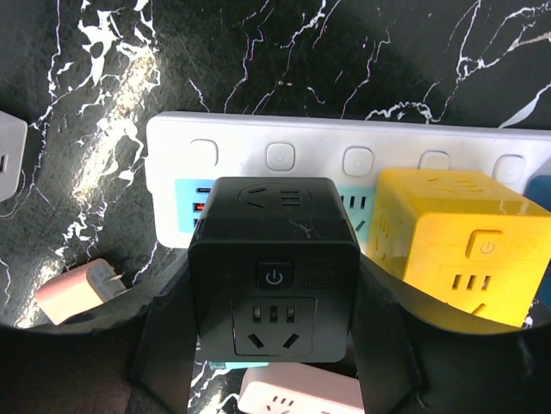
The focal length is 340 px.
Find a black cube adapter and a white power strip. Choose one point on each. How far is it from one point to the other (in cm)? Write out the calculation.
Black cube adapter: pixel (274, 252), depth ≈ 11.3 cm
White power strip: pixel (205, 147), depth ≈ 18.1 cm
Difference across the image ≈ 6.1 cm
Depth difference = 18.1 − 11.3 = 6.8 cm
Distance = √(difference across the image² + depth difference²) = √(6.1² + 6.8²) = 9.1 cm
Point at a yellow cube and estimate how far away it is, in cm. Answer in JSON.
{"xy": [454, 233], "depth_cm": 13.3}
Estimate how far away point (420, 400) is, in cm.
7.1
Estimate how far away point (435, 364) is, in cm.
6.1
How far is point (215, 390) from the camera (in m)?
0.291
